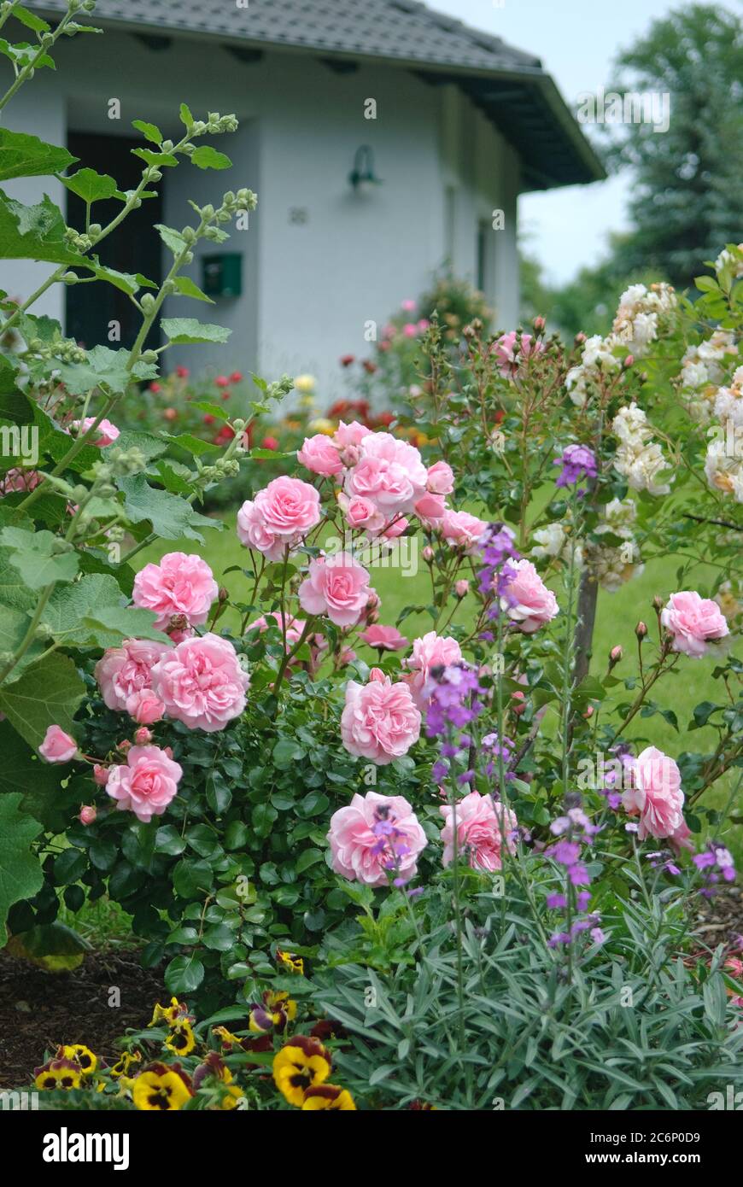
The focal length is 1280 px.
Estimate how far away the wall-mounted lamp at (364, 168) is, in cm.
1037.5
